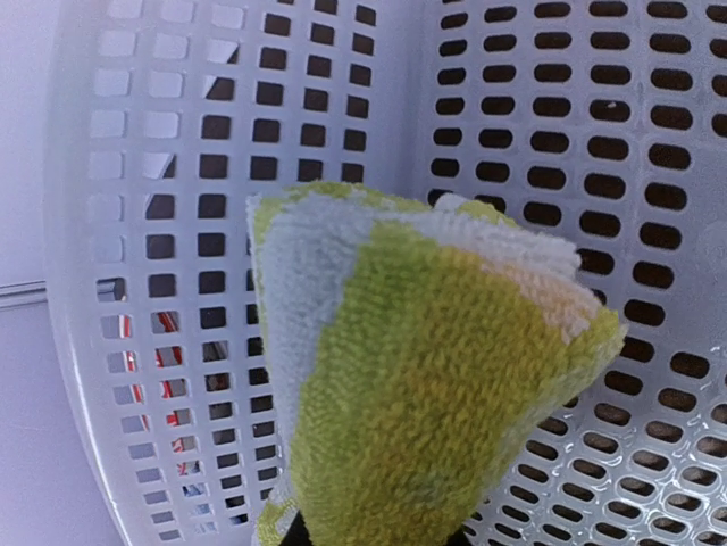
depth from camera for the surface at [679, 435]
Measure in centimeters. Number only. 7.1
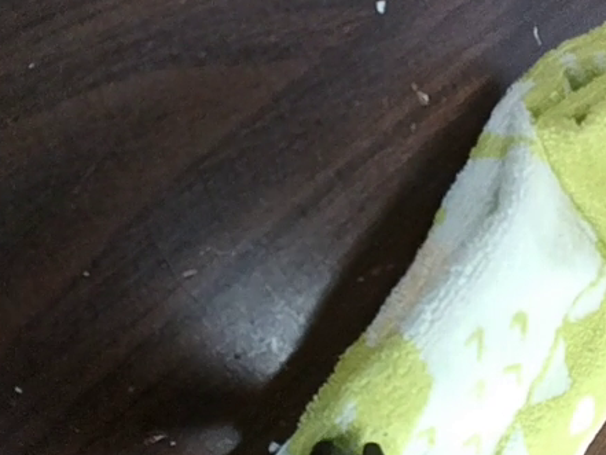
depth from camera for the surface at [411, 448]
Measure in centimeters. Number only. 9.9
